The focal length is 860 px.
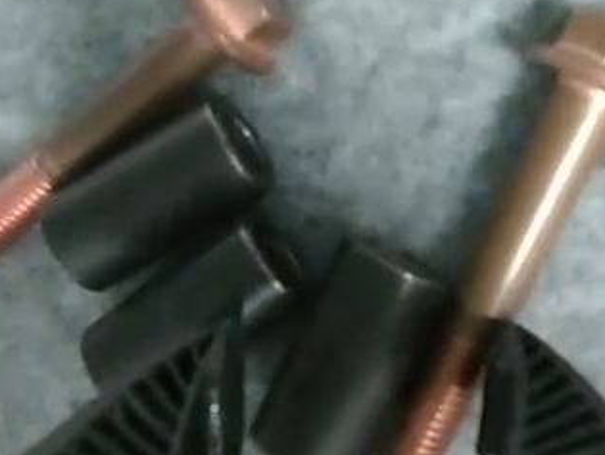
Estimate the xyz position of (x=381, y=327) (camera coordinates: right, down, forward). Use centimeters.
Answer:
(1.1, 1.4, 12.0)

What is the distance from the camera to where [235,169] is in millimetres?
124

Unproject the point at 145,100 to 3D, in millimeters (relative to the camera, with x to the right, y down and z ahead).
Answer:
(-24, -20, 134)

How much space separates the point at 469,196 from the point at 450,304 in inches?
0.63

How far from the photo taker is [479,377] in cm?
12.5

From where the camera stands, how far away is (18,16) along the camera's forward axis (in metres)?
0.150

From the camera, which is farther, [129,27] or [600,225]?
[129,27]

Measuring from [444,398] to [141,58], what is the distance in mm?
69

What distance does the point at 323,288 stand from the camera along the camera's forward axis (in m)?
0.124

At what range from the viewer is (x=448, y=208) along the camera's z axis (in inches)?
5.00

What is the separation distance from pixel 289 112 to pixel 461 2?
0.031 m

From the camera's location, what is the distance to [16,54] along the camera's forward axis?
5.92 inches

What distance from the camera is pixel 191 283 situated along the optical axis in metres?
0.128

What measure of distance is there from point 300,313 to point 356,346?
1.6 cm

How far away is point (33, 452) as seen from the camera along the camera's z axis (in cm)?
9.9

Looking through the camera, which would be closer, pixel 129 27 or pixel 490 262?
pixel 490 262

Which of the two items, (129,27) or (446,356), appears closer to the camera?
(446,356)

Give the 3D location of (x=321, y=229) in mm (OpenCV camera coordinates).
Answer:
(3, 0, 134)

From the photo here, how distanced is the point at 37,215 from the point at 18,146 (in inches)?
0.56

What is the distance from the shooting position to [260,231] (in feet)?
0.425
